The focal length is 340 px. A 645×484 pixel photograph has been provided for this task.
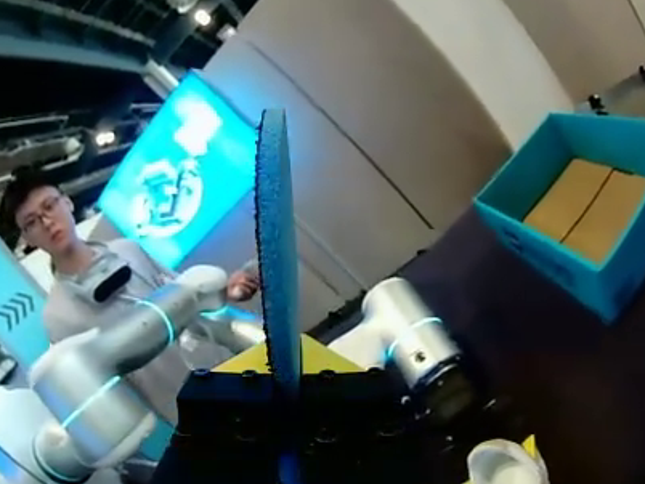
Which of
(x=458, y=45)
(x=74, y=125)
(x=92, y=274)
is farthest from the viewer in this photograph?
(x=74, y=125)

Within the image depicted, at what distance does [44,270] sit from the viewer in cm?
218.6

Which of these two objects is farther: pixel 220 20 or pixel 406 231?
pixel 220 20

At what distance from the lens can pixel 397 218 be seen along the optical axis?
2075 mm

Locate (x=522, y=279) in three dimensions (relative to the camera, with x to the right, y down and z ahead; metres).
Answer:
(0.399, 0.082, 0.589)

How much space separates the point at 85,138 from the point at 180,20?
10.487ft

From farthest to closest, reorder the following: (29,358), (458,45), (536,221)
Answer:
(29,358)
(458,45)
(536,221)

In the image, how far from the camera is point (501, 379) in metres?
0.48

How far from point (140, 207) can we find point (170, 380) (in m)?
1.25

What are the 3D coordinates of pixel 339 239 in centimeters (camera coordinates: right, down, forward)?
(10.9, -1.5, 218.0)

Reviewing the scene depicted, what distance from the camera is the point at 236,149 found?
1.57m

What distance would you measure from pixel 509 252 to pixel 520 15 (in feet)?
5.85

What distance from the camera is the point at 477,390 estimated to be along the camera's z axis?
0.39 meters

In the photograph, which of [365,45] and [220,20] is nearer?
[365,45]

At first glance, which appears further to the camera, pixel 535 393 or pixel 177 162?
pixel 177 162

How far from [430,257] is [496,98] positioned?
1135mm

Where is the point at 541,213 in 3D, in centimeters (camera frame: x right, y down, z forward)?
(49.5, -5.1, 64.5)

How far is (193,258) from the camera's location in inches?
79.51

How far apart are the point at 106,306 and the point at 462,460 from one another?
0.90 m

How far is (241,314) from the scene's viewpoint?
704 millimetres

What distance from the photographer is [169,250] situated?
6.003 feet

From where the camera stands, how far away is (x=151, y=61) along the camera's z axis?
18.516 feet

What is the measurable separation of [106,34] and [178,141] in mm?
6025
